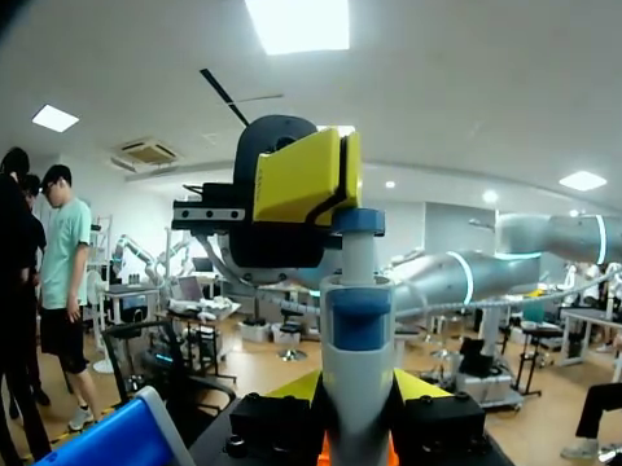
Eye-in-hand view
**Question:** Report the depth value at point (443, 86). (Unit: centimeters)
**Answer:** 183.9 centimeters.

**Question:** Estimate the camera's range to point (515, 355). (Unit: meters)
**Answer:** 2.629 meters.

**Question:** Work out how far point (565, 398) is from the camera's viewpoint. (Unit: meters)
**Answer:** 1.367 meters.

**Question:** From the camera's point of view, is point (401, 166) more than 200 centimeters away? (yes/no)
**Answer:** Yes.

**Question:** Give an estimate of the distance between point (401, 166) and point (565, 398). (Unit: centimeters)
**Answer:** 355.8 centimeters.

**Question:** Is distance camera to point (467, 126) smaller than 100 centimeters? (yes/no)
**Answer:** No.

